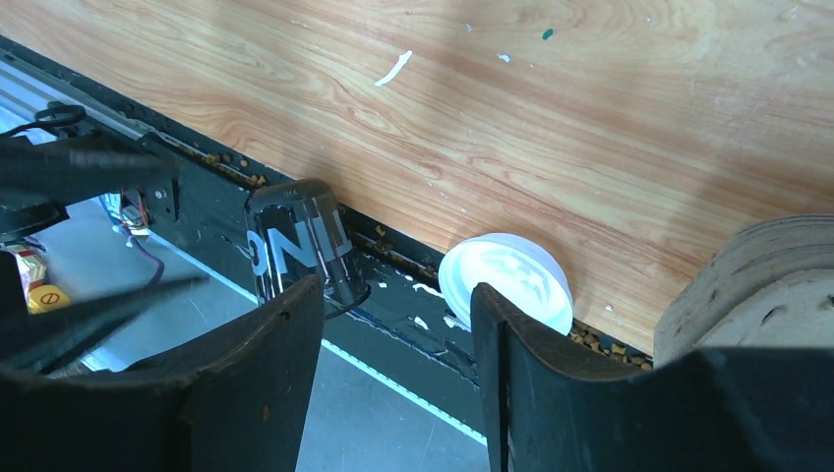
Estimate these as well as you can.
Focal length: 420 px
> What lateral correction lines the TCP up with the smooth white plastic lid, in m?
right by 0.062
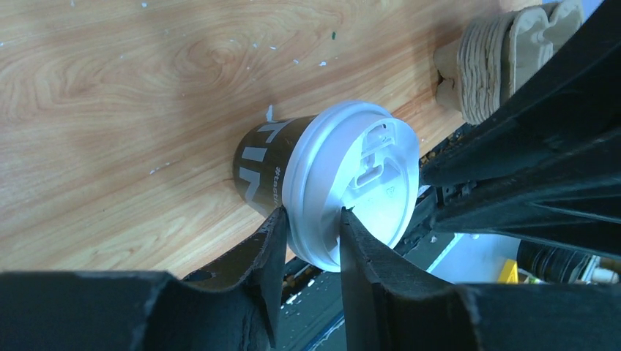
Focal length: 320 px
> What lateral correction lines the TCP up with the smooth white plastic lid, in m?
right by 0.017
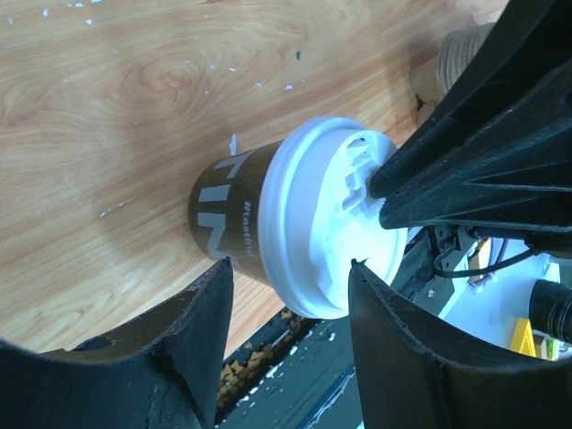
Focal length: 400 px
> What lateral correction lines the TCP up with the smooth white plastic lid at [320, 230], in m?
right by 0.011
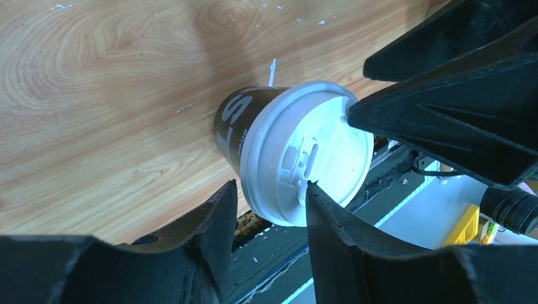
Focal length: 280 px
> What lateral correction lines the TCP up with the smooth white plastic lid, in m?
right by 0.017
